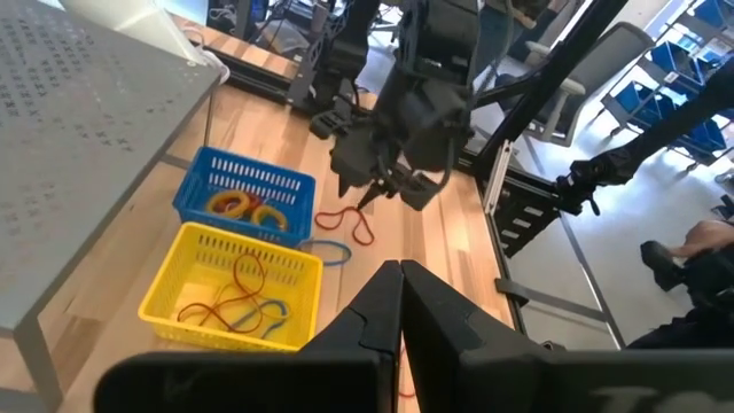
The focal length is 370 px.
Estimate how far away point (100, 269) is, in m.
0.376
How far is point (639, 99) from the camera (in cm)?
400.6
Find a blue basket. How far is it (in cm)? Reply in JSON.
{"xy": [223, 171], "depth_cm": 48.9}
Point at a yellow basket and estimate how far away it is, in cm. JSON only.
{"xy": [195, 273], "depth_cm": 40.8}
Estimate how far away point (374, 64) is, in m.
2.992
